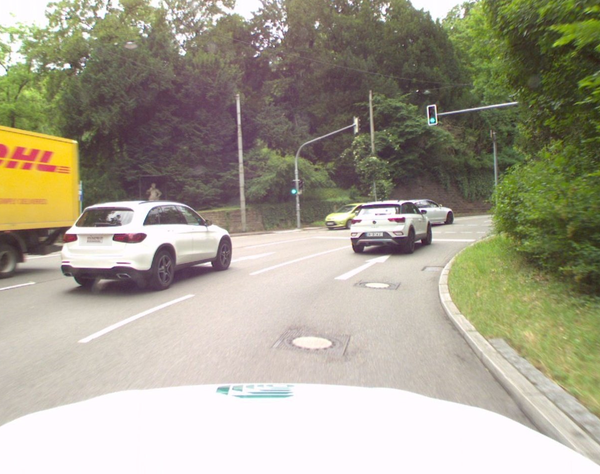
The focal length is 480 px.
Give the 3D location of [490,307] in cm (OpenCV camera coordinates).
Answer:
(233, 85, 640)

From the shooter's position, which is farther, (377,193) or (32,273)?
(377,193)

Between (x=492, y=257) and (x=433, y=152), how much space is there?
1249 inches

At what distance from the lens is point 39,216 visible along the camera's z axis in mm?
10688

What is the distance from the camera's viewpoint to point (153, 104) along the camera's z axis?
107 ft

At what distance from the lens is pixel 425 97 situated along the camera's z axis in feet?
131

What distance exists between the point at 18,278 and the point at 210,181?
2548cm

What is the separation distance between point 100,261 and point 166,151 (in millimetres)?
28178

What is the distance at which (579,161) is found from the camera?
7199 mm

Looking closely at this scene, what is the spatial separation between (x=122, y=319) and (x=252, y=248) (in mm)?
11103

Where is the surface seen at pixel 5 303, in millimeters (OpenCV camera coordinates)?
(-4627, 1032, 7168)

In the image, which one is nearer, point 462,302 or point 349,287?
point 462,302

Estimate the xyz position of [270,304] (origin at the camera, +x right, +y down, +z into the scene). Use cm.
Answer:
(-48, 101, 746)

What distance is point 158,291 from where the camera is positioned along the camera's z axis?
839cm

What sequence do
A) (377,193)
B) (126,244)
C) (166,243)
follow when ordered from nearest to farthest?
1. (126,244)
2. (166,243)
3. (377,193)

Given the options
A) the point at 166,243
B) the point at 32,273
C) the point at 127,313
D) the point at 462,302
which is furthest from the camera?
the point at 32,273

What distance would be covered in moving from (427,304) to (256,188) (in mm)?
24915

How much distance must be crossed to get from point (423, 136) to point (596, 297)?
32447 millimetres

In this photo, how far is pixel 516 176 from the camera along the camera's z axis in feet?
29.9

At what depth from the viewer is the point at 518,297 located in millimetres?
6784

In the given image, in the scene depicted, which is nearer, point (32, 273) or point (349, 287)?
point (349, 287)

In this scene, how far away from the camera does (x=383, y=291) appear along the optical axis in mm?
8722

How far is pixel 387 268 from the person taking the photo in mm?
11425
